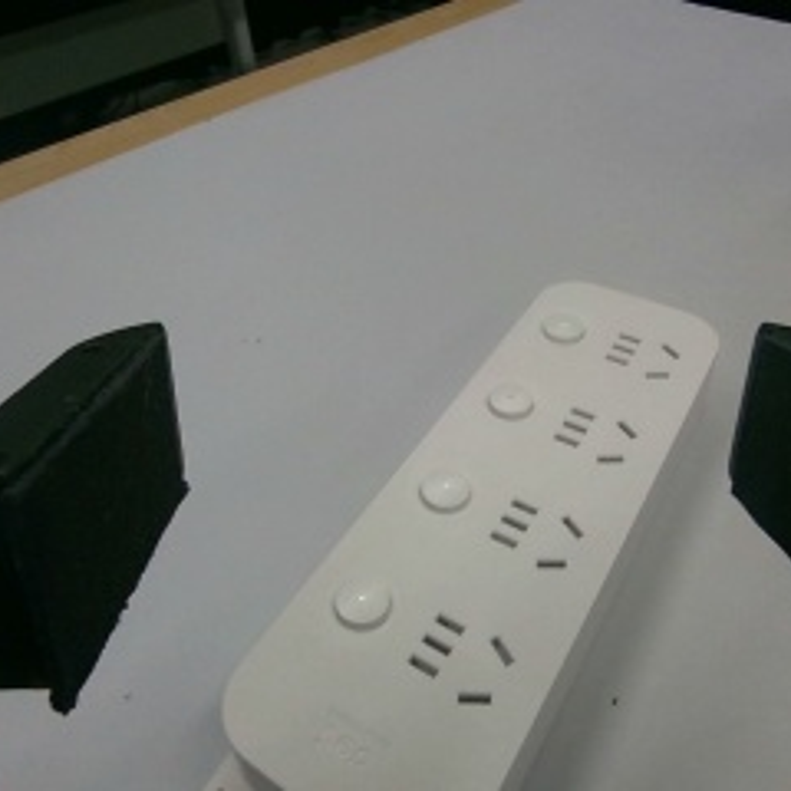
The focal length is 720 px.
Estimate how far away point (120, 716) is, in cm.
19.9
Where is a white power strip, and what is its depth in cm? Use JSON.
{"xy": [403, 680], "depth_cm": 17.1}
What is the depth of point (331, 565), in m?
0.195
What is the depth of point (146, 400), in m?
0.092
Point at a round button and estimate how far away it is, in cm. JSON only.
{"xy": [364, 598], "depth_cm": 18.6}
